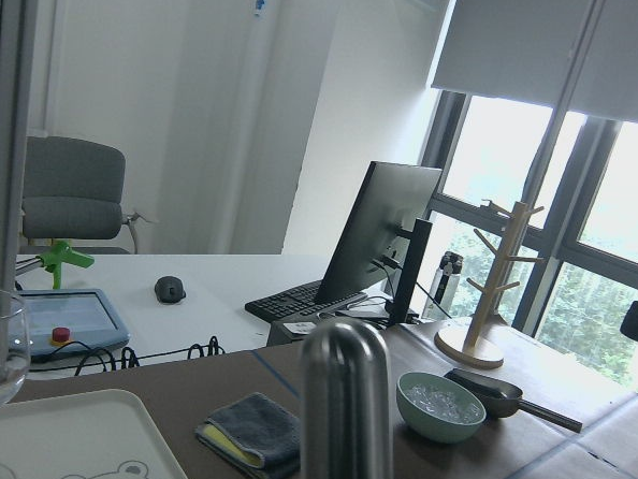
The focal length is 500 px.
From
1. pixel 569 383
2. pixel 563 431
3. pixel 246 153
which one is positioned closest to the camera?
pixel 563 431

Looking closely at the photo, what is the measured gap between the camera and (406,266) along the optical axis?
1208 mm

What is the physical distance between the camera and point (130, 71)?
8.001 ft

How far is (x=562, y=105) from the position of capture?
1.29 m

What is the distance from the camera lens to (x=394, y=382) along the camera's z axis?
874mm

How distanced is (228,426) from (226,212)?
7.074 ft

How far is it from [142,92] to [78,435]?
2263 mm

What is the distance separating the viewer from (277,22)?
2489 mm

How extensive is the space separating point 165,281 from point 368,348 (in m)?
1.17

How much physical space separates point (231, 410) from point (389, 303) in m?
0.89

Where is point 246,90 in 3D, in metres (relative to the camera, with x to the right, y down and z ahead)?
(-0.370, -0.758, 2.555)

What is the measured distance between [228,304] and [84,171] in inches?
51.74

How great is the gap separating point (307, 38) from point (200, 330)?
1740mm

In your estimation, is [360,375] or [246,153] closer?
[360,375]

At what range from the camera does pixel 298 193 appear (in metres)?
2.48

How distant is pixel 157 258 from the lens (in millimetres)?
1441

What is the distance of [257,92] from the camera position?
2.57m

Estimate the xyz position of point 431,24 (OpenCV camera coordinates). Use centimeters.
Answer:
(60.0, -115.3, 270.6)

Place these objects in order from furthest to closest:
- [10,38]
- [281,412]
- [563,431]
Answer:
[563,431], [281,412], [10,38]

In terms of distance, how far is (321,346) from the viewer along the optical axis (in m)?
0.11

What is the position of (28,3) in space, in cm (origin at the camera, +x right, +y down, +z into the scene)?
(-28.1, -22.9, 48.1)

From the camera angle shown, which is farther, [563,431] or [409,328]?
[409,328]

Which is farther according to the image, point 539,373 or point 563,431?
point 539,373
